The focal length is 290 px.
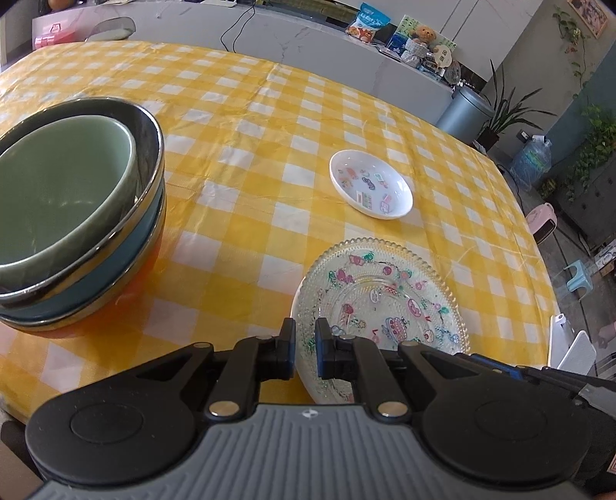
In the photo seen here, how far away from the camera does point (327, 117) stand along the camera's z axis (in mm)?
366

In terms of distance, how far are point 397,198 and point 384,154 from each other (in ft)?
0.304

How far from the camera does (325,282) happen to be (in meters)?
0.199

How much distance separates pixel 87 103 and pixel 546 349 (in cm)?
52.3

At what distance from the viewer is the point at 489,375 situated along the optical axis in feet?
0.215

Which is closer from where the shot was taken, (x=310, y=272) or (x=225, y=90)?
(x=310, y=272)

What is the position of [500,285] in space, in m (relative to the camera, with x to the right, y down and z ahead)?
(0.240, 0.036, 0.302)

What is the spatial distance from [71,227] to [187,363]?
0.376 feet

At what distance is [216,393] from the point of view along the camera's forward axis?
0.213 ft

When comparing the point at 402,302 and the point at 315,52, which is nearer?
the point at 402,302

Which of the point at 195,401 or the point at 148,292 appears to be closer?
the point at 195,401

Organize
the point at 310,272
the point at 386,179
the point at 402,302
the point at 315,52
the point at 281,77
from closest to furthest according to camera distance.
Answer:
1. the point at 310,272
2. the point at 402,302
3. the point at 386,179
4. the point at 281,77
5. the point at 315,52

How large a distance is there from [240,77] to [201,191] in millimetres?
258

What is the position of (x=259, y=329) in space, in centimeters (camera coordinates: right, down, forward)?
(-3.2, 4.7, 18.1)

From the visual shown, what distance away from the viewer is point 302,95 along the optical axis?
0.383 m

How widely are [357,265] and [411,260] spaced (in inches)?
2.17

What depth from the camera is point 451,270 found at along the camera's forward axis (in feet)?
0.918

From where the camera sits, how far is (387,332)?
0.658 ft

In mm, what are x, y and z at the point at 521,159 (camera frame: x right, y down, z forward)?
(1731, -800, 1762)

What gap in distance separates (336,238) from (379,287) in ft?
0.188

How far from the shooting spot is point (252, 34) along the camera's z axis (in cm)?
122.6

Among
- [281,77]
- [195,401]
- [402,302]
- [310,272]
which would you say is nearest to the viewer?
[195,401]

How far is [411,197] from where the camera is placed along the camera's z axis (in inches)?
11.69
